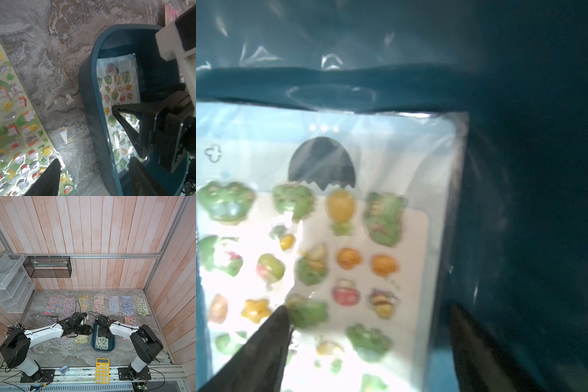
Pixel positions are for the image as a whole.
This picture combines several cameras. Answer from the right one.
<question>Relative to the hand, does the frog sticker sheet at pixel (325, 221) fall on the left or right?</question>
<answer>left</answer>
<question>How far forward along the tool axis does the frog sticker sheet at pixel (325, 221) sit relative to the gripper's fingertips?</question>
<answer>roughly 0.5 in</answer>
